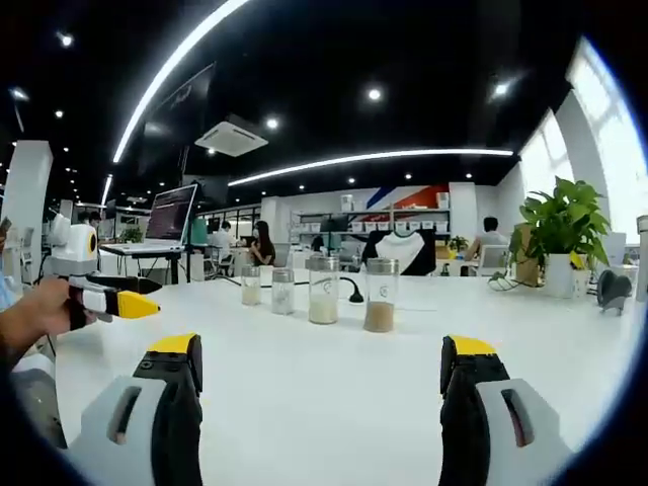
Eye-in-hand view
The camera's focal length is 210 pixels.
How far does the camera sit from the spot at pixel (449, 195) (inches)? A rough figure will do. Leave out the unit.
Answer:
169
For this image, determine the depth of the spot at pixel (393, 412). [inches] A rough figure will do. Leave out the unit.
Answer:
5
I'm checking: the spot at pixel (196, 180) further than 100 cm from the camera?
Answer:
yes
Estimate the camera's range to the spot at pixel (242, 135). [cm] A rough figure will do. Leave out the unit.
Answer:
272
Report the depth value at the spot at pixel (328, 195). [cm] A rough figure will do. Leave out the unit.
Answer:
576
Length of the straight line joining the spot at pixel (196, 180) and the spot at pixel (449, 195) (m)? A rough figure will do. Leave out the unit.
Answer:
4.90
